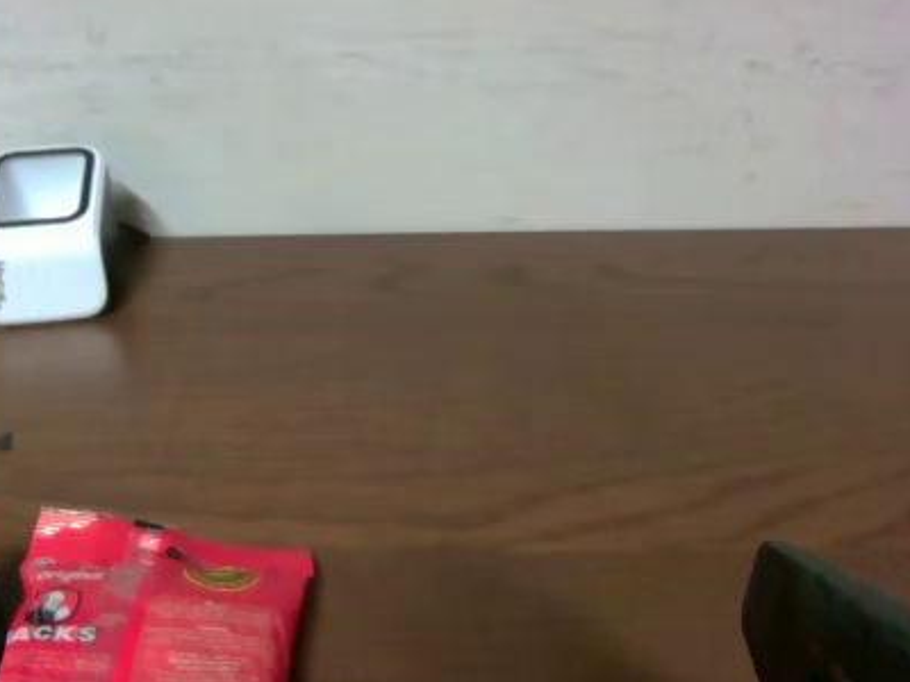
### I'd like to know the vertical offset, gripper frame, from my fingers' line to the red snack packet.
116 mm down

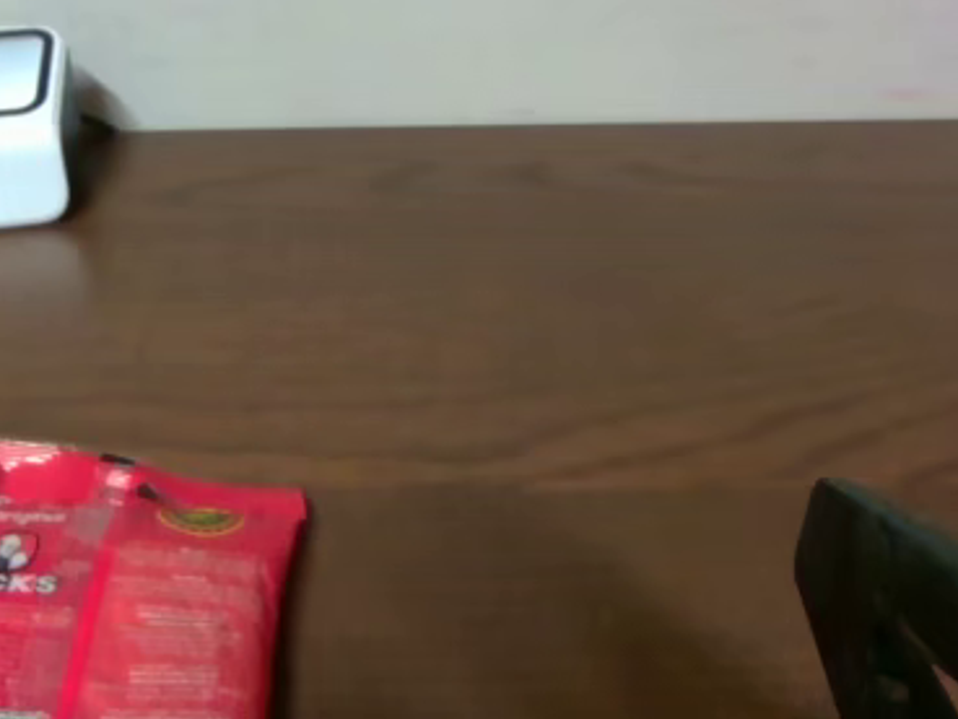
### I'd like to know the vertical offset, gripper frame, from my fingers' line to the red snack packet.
118 mm down

